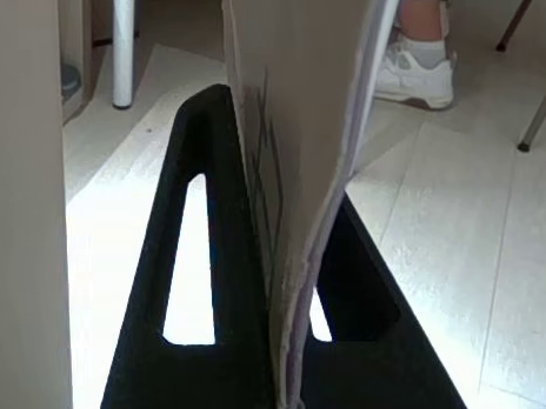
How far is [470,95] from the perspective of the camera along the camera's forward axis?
5.916 ft

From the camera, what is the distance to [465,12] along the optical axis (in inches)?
82.35

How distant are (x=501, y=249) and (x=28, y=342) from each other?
98.6 cm

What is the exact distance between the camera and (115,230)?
133.1cm

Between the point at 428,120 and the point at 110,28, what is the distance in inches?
29.24

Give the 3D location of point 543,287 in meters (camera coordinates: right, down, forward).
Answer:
(0.455, 0.140, 1.404)

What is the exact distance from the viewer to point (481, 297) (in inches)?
53.74

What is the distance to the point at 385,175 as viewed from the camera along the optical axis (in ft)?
5.083

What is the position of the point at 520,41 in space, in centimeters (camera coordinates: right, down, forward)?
(61.8, -41.4, 201.6)

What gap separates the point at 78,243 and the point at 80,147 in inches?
10.28

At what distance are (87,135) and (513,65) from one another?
1056 millimetres

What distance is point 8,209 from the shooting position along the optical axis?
1.880 ft

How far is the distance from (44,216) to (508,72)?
59.69 inches

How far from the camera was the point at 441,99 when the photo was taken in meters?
1.722

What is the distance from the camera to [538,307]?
1370 millimetres

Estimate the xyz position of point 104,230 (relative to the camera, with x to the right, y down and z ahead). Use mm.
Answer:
(-298, 48, 1325)

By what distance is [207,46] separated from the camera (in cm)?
181.2
